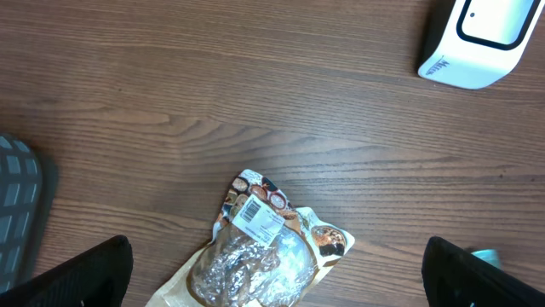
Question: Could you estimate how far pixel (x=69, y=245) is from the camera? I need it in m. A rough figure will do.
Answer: Roughly 0.34 m

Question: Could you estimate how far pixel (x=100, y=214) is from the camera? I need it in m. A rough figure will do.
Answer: Roughly 0.34 m

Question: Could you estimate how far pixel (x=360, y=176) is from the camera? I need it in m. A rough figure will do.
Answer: Roughly 0.35 m

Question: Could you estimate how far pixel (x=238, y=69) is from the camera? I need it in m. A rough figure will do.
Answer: Roughly 0.36 m

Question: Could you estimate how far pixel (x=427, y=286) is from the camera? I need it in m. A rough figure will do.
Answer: Roughly 0.09 m

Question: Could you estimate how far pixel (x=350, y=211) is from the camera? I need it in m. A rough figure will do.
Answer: Roughly 0.35 m

